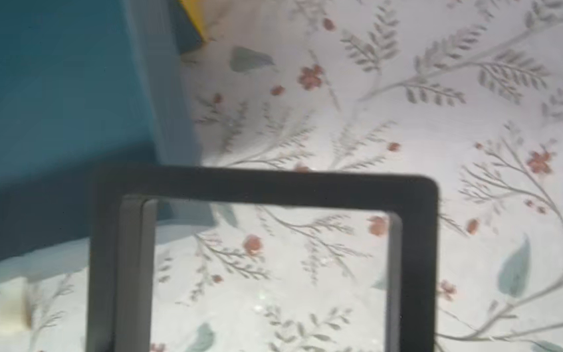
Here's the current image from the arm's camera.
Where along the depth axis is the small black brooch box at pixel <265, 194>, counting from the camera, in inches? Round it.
4
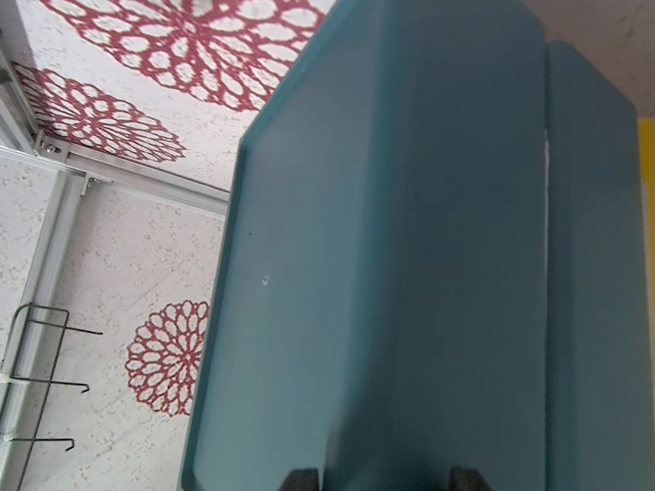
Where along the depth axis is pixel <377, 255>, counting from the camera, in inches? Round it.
4
